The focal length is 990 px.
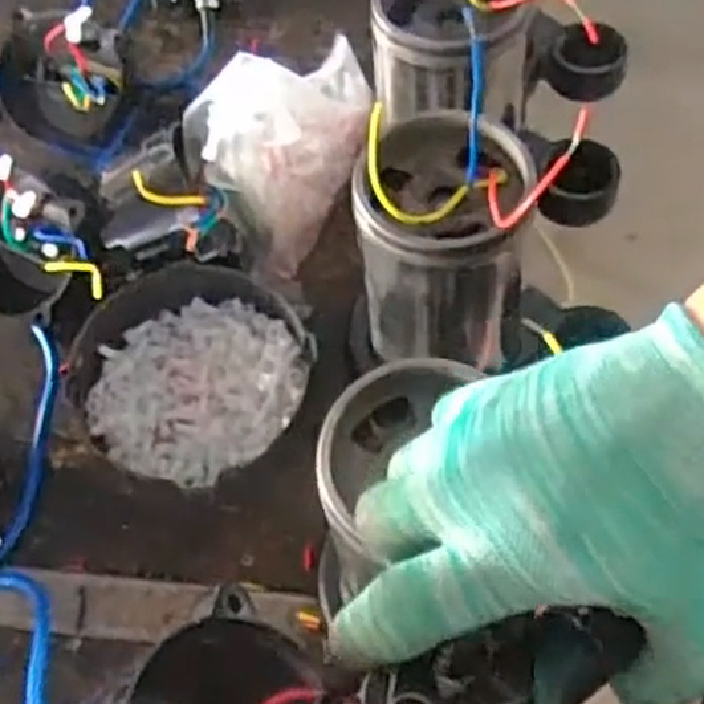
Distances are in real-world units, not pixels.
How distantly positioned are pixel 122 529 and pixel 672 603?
0.371 meters

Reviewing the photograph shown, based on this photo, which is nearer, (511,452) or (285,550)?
(511,452)

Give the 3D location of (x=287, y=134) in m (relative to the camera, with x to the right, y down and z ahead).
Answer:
(-0.042, -0.140, 0.629)

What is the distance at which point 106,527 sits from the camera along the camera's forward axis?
598 mm

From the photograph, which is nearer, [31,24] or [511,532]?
[511,532]

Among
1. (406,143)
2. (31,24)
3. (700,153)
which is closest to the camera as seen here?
(406,143)

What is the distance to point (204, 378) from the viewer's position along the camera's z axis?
2.041 feet

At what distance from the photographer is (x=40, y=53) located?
27.85 inches

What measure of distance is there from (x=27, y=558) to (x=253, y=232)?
9.94 inches

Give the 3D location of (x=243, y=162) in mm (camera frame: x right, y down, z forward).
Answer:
(-76, -132, 681)

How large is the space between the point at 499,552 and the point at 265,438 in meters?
0.306

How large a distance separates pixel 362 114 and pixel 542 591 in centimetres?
46.9

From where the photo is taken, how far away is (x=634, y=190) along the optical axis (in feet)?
5.946

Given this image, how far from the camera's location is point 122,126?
757mm

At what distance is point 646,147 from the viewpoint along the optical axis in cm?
180.6

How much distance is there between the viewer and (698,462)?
30.1 centimetres

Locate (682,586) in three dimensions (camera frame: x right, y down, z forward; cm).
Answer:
(9.6, 6.8, 30.4)

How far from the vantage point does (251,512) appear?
0.595 m

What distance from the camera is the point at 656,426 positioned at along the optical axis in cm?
30.8

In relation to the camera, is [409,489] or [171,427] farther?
[171,427]

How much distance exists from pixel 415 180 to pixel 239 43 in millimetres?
381

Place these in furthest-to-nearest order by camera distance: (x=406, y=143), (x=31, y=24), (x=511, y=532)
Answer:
(x=31, y=24) > (x=406, y=143) > (x=511, y=532)

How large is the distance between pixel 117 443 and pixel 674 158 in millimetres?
1485
